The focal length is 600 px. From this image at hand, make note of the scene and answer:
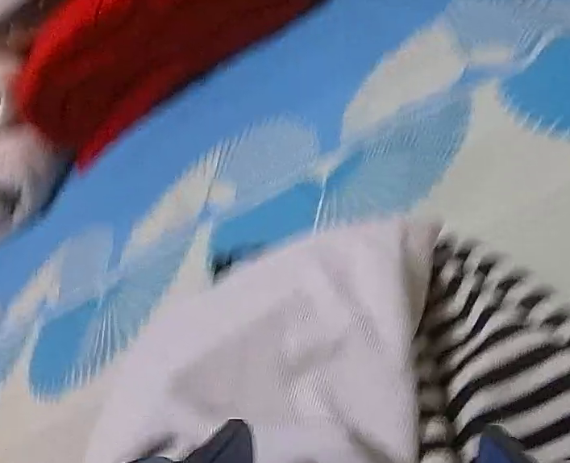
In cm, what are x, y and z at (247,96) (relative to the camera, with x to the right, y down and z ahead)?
(-5.4, -18.4, 80.9)

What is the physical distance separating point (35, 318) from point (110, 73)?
0.426 m

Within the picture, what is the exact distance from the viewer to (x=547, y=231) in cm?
32.4

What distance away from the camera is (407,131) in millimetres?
495

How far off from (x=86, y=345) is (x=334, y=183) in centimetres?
31.9

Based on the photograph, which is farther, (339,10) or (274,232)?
(339,10)

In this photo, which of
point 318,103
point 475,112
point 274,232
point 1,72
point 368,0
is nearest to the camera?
point 475,112

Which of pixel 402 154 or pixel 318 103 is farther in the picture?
pixel 318 103

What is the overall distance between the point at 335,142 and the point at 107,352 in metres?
0.300

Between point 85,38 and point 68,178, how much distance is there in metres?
0.334

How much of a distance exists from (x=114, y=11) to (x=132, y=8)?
0.029 metres

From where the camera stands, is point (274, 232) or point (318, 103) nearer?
point (274, 232)

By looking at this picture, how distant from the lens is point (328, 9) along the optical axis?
2.823 ft

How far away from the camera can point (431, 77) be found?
20.84 inches

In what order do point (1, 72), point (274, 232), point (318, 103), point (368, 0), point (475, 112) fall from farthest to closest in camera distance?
point (1, 72), point (368, 0), point (318, 103), point (274, 232), point (475, 112)

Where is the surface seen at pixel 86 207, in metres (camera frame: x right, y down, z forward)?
(-0.323, -0.043, 0.947)

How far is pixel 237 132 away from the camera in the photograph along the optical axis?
735mm

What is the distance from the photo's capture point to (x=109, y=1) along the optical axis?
87.3 centimetres

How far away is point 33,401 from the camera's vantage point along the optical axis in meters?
0.622

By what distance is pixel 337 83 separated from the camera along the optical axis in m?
0.650

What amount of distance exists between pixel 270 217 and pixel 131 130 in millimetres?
604

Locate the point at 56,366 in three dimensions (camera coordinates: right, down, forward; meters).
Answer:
(-0.260, 0.144, 0.636)

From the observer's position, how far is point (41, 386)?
632 millimetres
